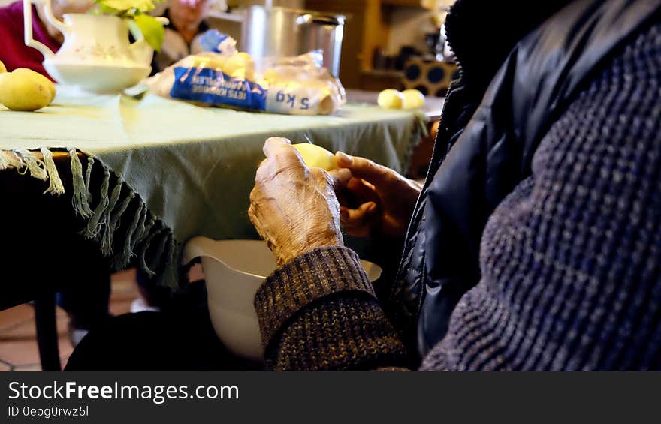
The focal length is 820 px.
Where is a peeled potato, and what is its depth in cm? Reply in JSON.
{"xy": [316, 156], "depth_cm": 86.2}
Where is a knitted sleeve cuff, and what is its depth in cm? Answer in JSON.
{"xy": [307, 286], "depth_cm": 68.8}
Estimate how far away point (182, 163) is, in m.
0.783
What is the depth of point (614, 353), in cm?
54.8
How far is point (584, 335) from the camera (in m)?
0.549
